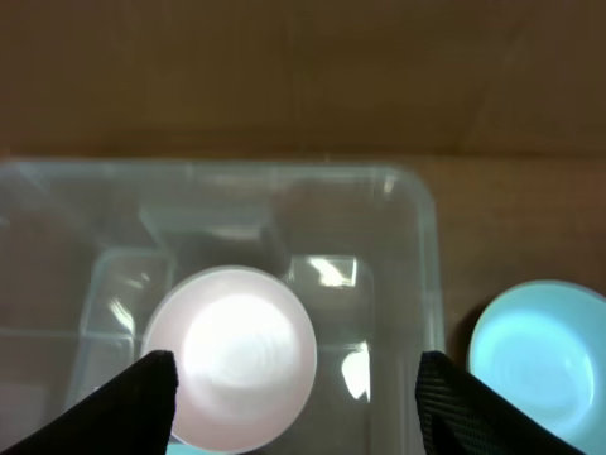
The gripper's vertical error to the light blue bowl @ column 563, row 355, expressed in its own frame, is 0.148 meters down.
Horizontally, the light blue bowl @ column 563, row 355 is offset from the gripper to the right.
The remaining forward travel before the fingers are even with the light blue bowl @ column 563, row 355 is 0.171 meters.
